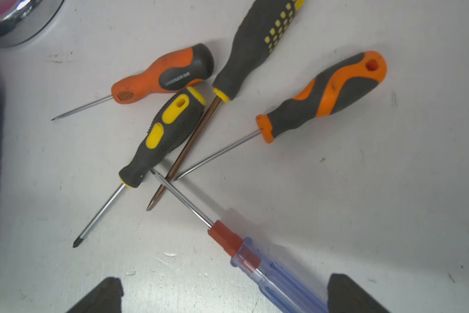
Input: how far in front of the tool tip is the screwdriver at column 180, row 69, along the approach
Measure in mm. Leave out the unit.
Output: 97
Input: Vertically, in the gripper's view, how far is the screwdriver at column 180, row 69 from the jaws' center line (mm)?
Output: up: 71
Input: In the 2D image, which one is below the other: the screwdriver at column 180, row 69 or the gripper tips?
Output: the gripper tips
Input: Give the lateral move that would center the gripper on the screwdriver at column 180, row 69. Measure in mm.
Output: left: 21
